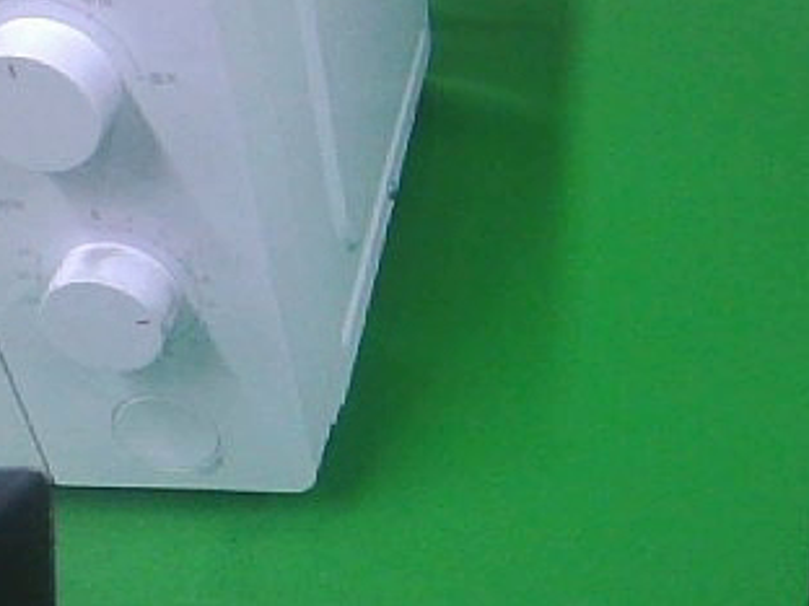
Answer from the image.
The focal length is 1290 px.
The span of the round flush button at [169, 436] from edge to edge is 3.7 cm.
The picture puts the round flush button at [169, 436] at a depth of 41.4 cm.
